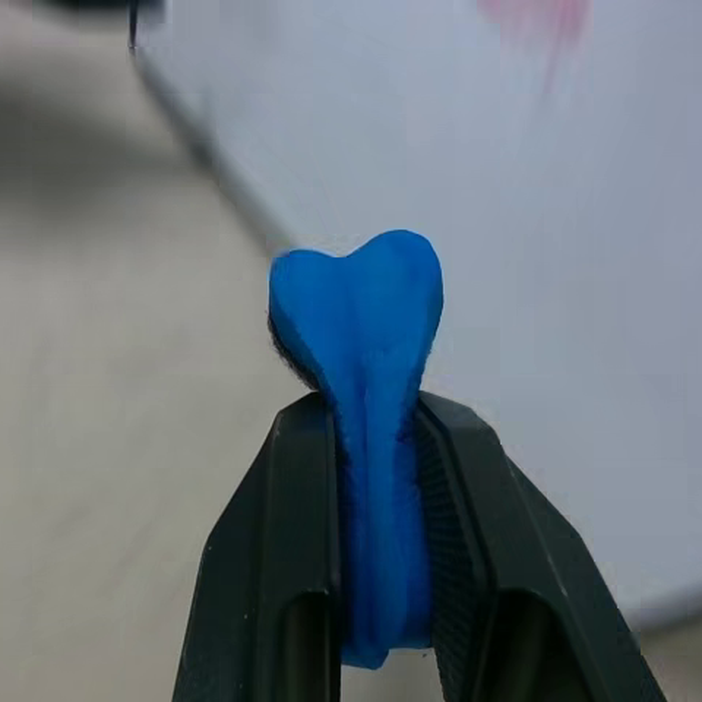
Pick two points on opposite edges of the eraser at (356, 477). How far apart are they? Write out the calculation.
Real size ≈ 6.7 cm
Endpoints: (356, 249), (356, 666)
Size in the image = 666 − 249 = 417 px
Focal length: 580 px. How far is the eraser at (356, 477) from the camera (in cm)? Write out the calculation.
Depth = focal length × real size / size in the image = 580 × 6.7 / 417 = 9.3 cm
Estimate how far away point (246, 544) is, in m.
0.064
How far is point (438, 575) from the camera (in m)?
0.068
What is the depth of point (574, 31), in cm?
14.2
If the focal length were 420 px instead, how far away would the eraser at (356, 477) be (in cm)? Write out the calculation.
Depth = focal length × real size / size in the image = 420 × 6.7 / 417 = 6.7 cm
